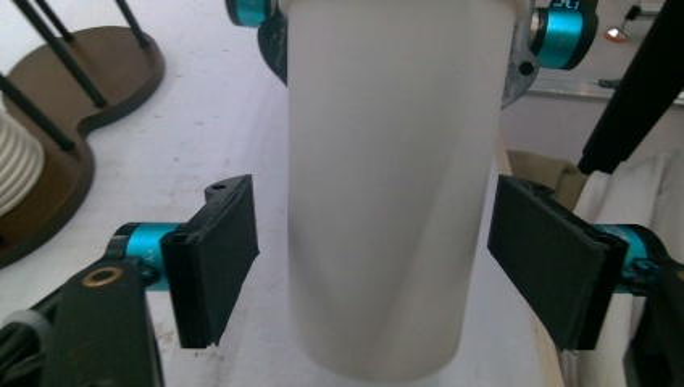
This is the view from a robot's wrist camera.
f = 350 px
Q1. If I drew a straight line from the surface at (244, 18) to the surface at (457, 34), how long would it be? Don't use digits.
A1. three inches

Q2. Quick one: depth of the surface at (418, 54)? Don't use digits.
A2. three inches

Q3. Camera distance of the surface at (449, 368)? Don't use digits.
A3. six inches

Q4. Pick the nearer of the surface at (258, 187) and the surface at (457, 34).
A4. the surface at (457, 34)

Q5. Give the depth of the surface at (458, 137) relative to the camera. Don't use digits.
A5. four inches

